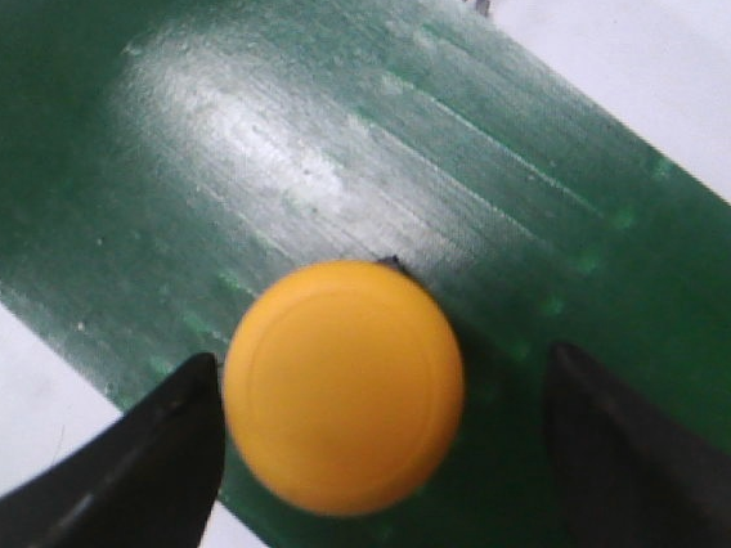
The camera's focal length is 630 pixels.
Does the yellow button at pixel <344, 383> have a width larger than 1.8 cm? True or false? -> True.
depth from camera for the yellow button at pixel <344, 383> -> 0.098 m.
